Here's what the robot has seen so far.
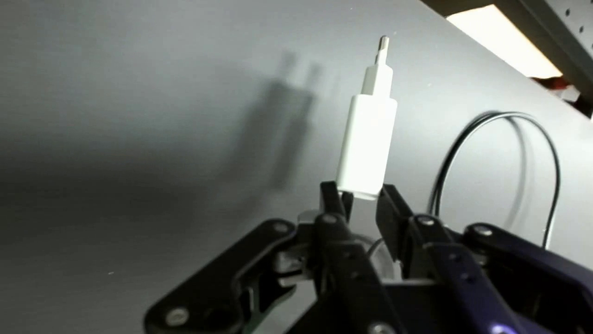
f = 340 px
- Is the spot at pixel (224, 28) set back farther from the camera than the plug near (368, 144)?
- yep
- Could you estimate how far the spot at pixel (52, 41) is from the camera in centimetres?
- 16.3 cm
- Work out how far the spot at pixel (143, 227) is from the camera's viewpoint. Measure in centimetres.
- 19.7 cm
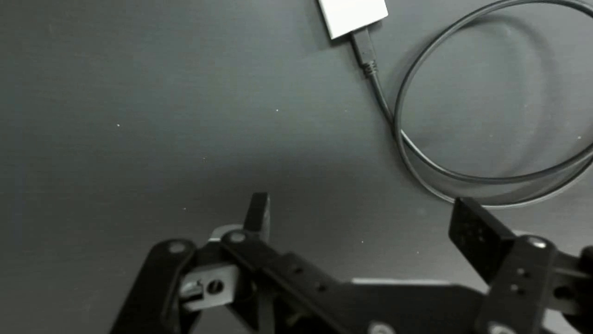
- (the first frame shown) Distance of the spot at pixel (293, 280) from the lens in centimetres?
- 12.2 cm
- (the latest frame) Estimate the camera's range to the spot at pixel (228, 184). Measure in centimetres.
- 28.2 cm
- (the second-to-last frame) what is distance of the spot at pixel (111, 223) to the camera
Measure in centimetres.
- 19.0 cm
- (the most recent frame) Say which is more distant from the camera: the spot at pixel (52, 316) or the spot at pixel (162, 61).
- the spot at pixel (52, 316)
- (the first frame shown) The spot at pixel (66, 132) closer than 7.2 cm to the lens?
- nope
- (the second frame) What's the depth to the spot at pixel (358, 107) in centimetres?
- 26.1 cm
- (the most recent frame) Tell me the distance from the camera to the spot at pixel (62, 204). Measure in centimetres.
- 29.1 cm
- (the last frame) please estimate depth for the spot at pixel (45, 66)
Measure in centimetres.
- 25.7 cm
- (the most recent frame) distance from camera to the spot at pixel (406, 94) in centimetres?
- 25.8 cm
